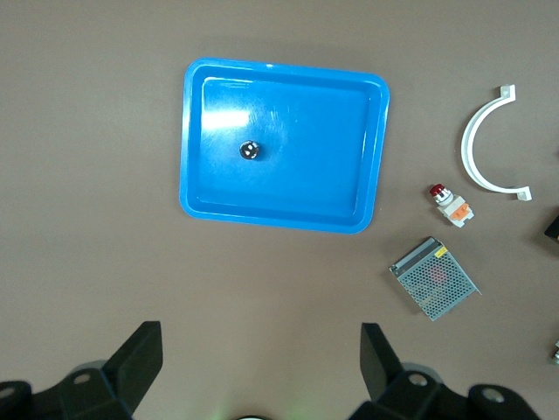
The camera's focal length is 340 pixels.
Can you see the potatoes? no
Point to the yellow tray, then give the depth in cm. I don't see the yellow tray anywhere in the frame.
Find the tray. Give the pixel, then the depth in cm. (362, 196), 58.5 cm
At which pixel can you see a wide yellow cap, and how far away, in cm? No wide yellow cap in view, so I can't say.
